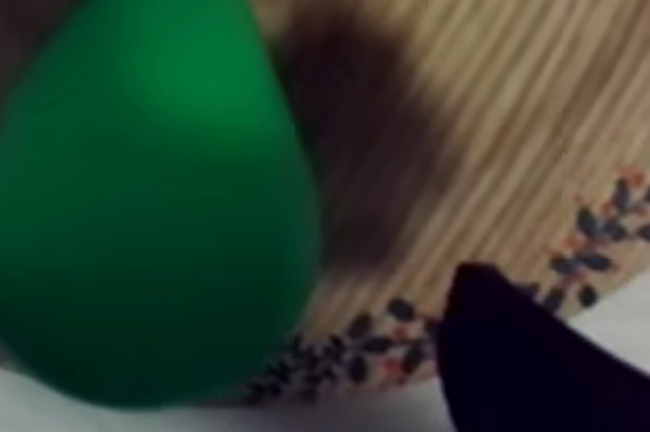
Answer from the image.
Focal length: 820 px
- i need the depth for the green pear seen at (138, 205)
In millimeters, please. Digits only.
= 120
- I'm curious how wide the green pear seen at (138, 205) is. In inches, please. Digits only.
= 2.3
